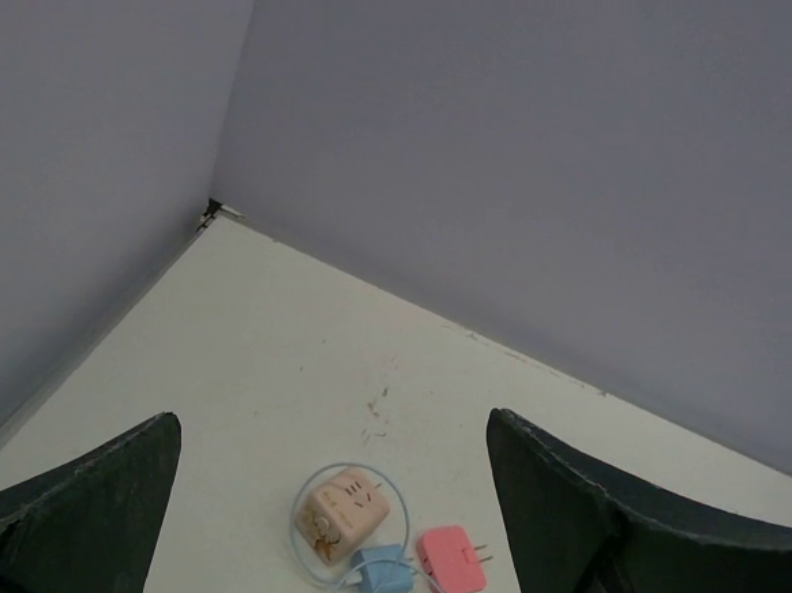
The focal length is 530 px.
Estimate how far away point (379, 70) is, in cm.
65.4
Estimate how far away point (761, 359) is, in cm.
78.5
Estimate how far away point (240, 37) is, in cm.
65.5
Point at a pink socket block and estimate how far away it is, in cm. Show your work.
Pixel: (338, 514)
Opposite edges: (308, 541), (374, 486)
Span in pixels = sqrt((374 - 308)^2 + (541 - 486)^2) = 86 px
Real span ≈ 7.6 cm
Distance = focal length * real span / span in pixels = 530 * 7.6 / 86 = 46.8 cm
